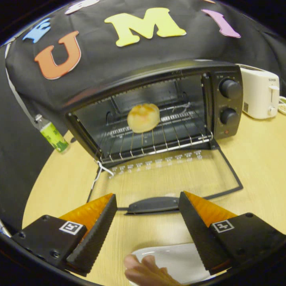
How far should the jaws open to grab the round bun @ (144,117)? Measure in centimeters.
6.6 centimeters

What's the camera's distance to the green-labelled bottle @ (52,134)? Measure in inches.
14.8 inches

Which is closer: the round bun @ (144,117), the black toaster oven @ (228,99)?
the black toaster oven

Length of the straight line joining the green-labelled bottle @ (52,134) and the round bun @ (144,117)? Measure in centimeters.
37.5 centimeters

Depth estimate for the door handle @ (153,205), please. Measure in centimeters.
15.4 centimeters

